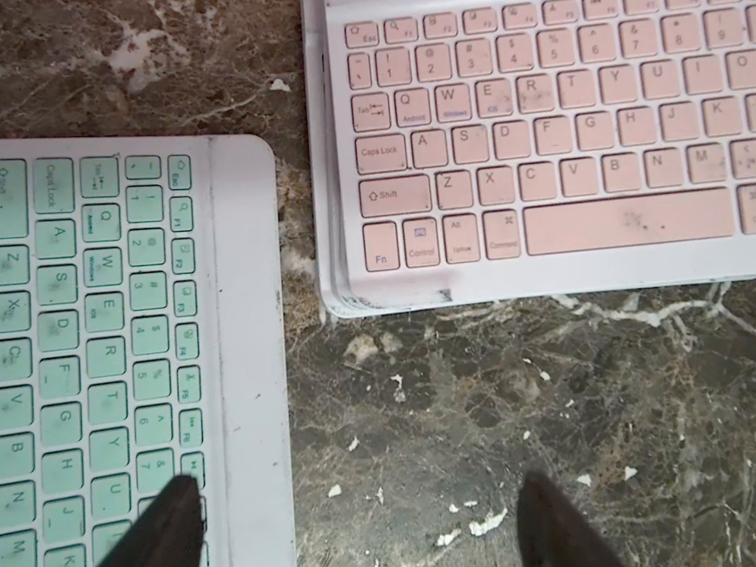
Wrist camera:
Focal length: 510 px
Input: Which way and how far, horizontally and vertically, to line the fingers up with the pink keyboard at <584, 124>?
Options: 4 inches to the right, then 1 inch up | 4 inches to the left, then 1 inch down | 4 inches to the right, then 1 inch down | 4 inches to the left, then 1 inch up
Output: 4 inches to the right, then 1 inch up
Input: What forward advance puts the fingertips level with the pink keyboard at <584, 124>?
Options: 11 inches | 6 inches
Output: 6 inches
